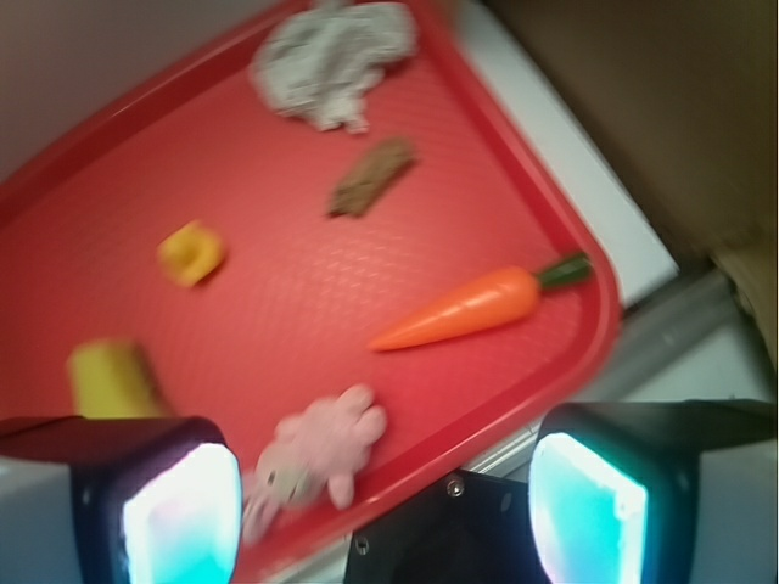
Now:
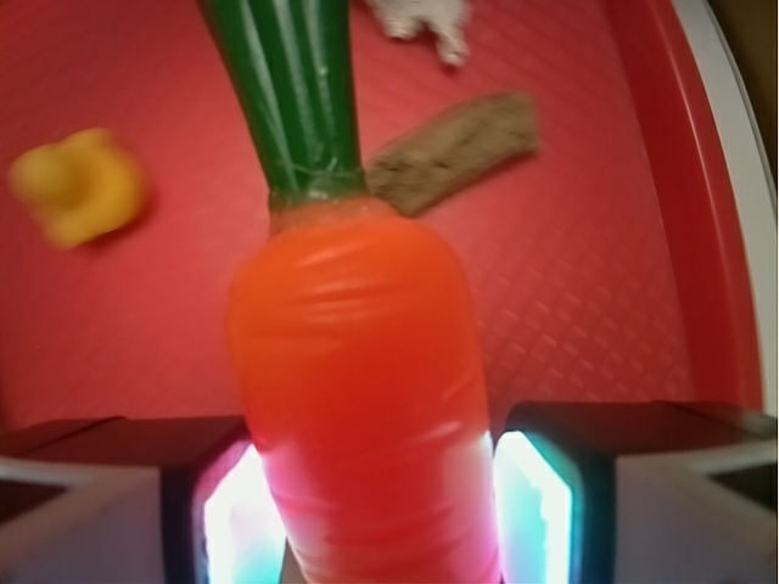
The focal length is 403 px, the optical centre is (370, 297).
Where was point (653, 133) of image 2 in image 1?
[483, 125]
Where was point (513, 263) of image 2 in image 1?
[427, 223]
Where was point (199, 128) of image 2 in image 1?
[239, 210]
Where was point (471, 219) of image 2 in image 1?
[396, 208]
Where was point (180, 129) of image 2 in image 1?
[229, 213]
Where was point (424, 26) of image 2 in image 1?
[338, 118]
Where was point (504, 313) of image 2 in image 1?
[432, 251]
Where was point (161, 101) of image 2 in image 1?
[215, 203]
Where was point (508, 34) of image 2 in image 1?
[384, 105]
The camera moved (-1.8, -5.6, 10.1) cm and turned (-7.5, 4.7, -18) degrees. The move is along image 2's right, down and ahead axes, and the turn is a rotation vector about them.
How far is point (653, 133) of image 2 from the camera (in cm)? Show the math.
Same point in image 1: (483, 125)
Lens distortion: too large to triangulate
Estimated depth ~ 14.0 cm
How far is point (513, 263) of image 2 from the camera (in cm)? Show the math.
Same point in image 1: (427, 223)
Lens distortion: small
With the camera's turn undone = (427, 223) rotated by (7.5, -4.7, 18) degrees = (424, 186)
Shift in x = 424 - 513 = -89 px
Pixels from centre = 424 - 370 = 54 px
Depth = (focal length * move right - pixels from centre * move ahead) / shift = (403 * (-1.8) - 54 * 10.1) / (-89) = (-725.4 - 545.4) / (-89) = -1270.8 / (-89) = 14.3 cm
